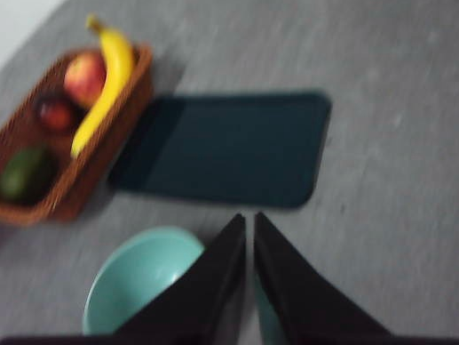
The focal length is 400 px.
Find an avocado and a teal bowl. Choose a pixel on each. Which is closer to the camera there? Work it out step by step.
Avocado: at (26, 178), depth ≈ 50.1 cm
Teal bowl: at (156, 256), depth ≈ 38.7 cm
Comparison: 38.7 < 50.1
Answer: teal bowl
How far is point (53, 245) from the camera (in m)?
0.48
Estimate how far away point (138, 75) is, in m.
0.54
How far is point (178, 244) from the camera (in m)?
0.37
